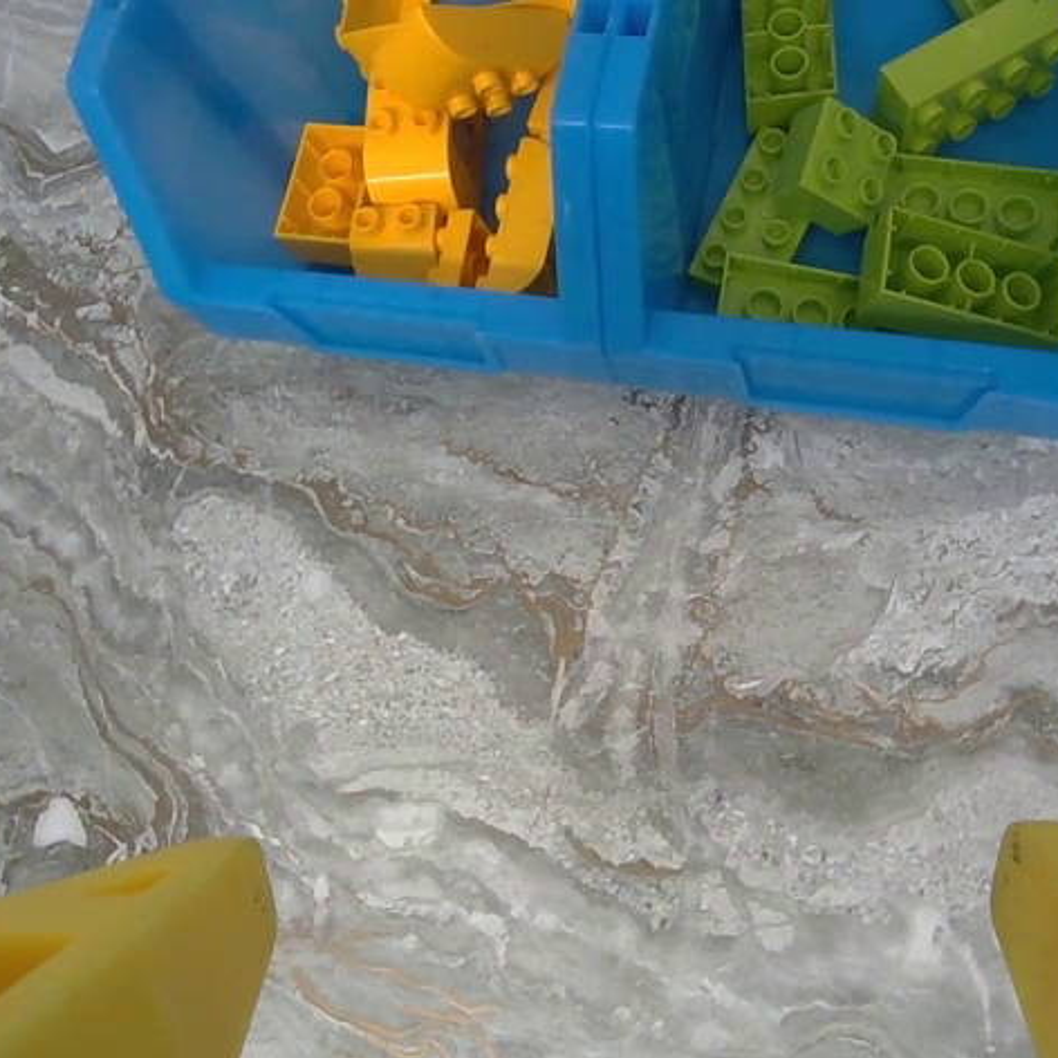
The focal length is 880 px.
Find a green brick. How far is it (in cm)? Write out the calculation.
Position in the image: (839, 155)
Edges: (790, 143), (886, 192)
Size in pixels = √((886 − 790)² + (192 − 143)²) = 108 px
Real size ≈ 3.6 cm
Distance = focal length × real size ÷ size in pixels = 880 × 3.6 ÷ 108 = 29.3 cm
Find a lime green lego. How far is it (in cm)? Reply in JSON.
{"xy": [940, 279], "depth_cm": 27.0}
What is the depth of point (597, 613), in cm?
30.4
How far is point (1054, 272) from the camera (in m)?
0.280
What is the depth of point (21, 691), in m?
0.330
